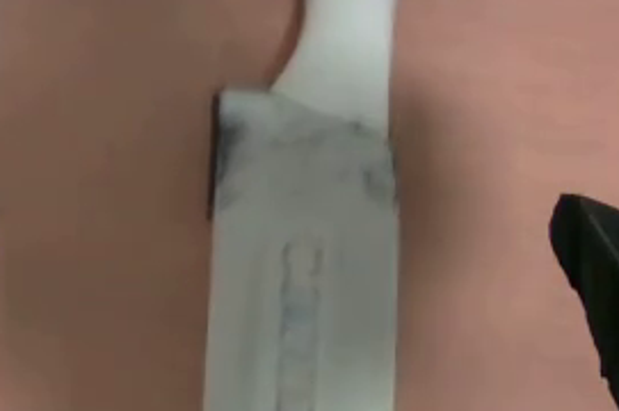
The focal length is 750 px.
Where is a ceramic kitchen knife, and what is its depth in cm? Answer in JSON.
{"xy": [293, 371], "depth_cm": 15.7}
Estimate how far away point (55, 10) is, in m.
0.192
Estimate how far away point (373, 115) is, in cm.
17.7
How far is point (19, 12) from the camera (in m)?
0.191
